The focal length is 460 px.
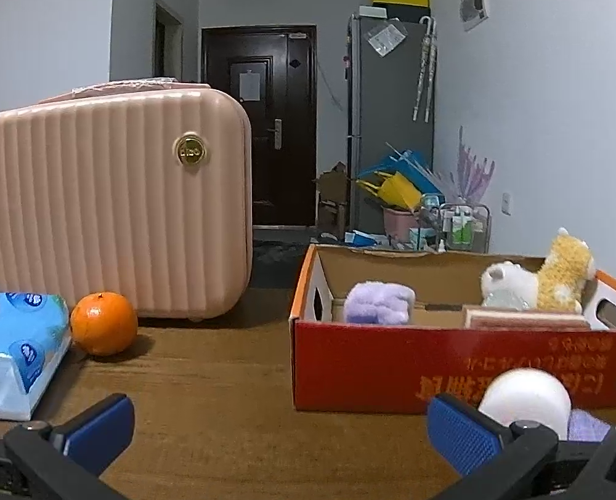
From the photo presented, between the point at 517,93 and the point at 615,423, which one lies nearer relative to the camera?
the point at 615,423

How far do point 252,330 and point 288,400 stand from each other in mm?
135

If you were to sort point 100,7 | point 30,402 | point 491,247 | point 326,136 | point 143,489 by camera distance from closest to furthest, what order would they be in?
point 143,489, point 30,402, point 491,247, point 100,7, point 326,136

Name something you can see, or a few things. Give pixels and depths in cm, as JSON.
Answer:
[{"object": "orange fruit", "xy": [103, 323], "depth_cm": 36.6}, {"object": "brown wooden bench", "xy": [211, 366], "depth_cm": 37.5}, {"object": "red box", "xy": [470, 366], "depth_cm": 29.2}, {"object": "pink case", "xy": [116, 200], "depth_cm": 41.2}]

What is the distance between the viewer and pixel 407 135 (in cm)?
293.4

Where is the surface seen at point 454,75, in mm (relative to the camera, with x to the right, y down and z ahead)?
(847, -1014, 2437)

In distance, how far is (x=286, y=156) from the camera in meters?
4.669

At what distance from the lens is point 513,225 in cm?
173.7

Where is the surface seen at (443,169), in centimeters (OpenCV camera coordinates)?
(83.2, -49.9, 271.8)

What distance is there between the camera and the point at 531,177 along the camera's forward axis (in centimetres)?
156.8

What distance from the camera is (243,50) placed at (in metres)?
4.384

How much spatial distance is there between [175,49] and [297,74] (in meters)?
1.282

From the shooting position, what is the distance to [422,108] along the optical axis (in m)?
2.878

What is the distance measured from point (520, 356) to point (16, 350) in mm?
350

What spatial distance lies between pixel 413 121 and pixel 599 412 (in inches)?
111.38

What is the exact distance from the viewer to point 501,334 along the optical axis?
28.5 cm

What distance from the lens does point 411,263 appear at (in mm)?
508

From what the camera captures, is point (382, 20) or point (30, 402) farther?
point (382, 20)
